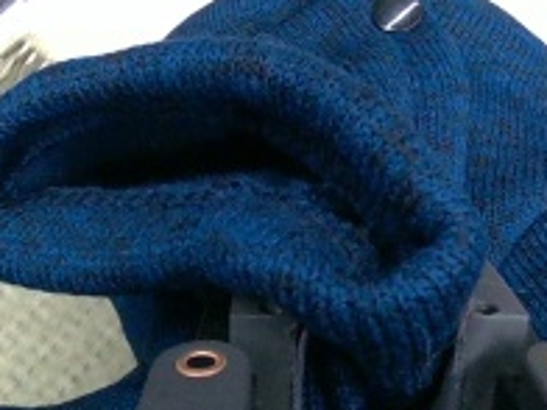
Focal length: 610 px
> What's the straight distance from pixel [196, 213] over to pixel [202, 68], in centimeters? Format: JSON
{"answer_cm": 2.0}
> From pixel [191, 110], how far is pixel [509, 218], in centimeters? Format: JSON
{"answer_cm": 7.0}
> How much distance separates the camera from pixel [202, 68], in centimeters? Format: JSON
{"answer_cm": 8.2}
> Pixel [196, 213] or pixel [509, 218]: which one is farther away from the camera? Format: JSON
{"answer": "pixel [509, 218]"}
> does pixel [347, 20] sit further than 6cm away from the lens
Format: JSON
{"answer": true}
